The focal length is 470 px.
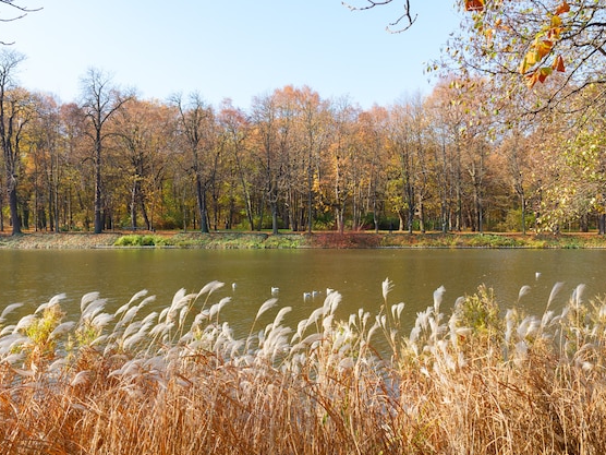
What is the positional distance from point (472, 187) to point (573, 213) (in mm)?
43230

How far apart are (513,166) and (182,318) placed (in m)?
45.5

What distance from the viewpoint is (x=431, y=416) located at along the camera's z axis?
364 centimetres

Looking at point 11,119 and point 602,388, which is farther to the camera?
point 11,119

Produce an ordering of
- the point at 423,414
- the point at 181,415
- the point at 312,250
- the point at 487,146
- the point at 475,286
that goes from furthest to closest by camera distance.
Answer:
1. the point at 487,146
2. the point at 312,250
3. the point at 475,286
4. the point at 423,414
5. the point at 181,415

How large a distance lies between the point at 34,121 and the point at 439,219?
1830 inches

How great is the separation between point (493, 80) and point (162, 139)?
46.0m

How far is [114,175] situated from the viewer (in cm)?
4774

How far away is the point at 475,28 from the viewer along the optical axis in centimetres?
555

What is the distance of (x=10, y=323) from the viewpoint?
11382 millimetres

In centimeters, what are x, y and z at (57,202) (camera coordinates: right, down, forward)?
(-2382, -243, 4600)

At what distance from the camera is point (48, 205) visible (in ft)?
171

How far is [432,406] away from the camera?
4.00 m

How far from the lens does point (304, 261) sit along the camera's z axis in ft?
90.4

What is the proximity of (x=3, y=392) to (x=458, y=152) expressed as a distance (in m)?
46.4

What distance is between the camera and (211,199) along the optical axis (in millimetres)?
58436

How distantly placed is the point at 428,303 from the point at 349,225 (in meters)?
39.4

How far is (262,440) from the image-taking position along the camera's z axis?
3208mm

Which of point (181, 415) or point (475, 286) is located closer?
point (181, 415)

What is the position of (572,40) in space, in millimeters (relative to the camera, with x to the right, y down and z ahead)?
(3541, -2447, 6035)

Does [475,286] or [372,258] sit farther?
[372,258]

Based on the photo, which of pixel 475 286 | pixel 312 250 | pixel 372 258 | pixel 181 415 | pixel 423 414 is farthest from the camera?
pixel 312 250

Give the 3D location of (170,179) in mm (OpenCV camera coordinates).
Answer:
(-14967, -5428, 53319)
